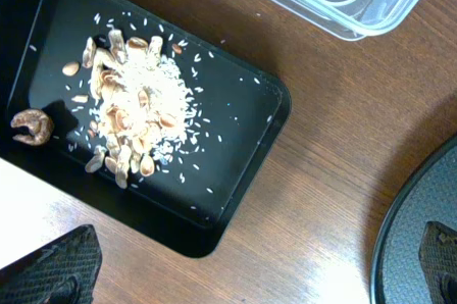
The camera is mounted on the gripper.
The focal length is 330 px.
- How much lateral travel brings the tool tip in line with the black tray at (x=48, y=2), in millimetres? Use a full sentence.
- The arm's lateral step to align the jaws with the black tray at (x=48, y=2) is 202 mm left.
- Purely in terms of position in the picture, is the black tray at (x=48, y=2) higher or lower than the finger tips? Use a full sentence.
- In the picture, the black tray at (x=48, y=2) appears higher than the finger tips.
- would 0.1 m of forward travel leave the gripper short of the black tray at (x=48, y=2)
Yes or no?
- yes
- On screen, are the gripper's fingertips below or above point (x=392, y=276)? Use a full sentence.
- In the image, the gripper's fingertips are above point (x=392, y=276).
